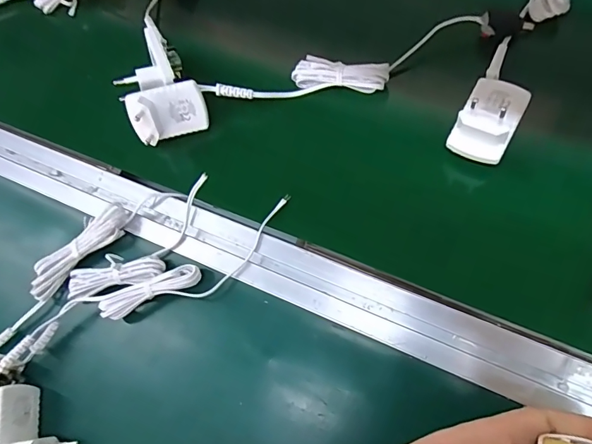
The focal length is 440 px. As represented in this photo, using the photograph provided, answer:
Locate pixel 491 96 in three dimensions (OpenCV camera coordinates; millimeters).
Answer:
(141, -88, 322)

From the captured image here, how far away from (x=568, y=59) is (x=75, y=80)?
576 millimetres

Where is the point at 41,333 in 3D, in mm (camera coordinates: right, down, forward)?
(-191, 85, 328)

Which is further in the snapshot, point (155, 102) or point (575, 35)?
point (575, 35)

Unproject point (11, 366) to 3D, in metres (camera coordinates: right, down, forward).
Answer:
(-0.207, 0.106, 0.315)

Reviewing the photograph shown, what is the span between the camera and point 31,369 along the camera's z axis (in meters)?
0.339

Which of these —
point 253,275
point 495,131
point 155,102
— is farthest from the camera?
point 155,102

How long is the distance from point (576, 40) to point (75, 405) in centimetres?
58.2

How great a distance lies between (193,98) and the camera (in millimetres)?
368

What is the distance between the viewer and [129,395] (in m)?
0.328

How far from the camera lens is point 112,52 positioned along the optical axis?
1.714 ft

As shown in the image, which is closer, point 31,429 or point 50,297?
point 31,429

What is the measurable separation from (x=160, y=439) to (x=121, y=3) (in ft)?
1.451

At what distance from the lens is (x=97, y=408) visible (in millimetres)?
328

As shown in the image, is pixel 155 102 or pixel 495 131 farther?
pixel 155 102

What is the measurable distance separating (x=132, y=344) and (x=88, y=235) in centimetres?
9.2

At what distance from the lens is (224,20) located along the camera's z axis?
47.7 centimetres

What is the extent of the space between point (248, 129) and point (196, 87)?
5.9cm

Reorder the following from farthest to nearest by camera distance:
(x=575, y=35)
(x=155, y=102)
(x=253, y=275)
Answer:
(x=575, y=35), (x=155, y=102), (x=253, y=275)

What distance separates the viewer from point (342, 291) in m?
0.311

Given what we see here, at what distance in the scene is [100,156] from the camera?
678 millimetres

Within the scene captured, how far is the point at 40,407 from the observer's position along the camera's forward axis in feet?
1.057

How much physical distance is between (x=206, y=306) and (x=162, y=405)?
0.274ft
